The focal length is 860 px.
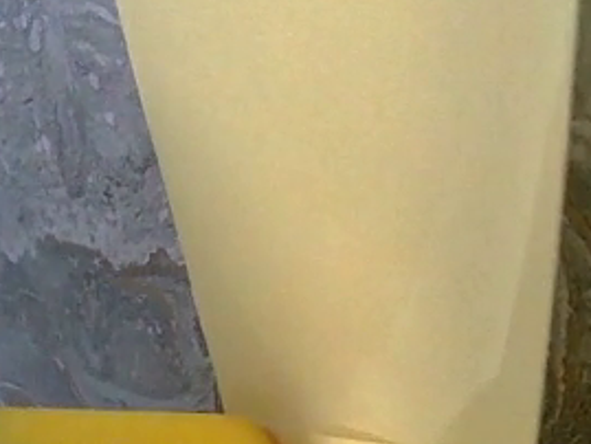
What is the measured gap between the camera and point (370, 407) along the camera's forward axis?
0.112 meters

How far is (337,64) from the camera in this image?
107mm

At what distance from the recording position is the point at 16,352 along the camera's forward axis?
189mm

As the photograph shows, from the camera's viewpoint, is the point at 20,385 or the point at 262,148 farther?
the point at 20,385

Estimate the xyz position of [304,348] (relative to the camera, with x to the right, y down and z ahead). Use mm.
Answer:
(1, 18, 120)

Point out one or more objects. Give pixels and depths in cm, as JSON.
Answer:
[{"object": "sheet", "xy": [337, 100], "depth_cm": 10.8}]

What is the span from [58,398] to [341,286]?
3.55 inches

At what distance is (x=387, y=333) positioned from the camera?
10.8 cm

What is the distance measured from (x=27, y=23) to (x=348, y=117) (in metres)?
0.079

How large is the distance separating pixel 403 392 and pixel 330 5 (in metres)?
0.048

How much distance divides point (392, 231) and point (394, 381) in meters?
0.019

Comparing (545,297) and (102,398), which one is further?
(102,398)

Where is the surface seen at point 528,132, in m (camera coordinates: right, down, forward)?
(0.024, -0.009, 0.089)

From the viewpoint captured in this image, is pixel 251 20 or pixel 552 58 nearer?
pixel 552 58

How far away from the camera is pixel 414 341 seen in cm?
10.5

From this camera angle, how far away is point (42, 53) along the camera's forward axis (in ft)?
0.526

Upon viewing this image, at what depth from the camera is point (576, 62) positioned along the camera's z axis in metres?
0.085

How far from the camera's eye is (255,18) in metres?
0.117
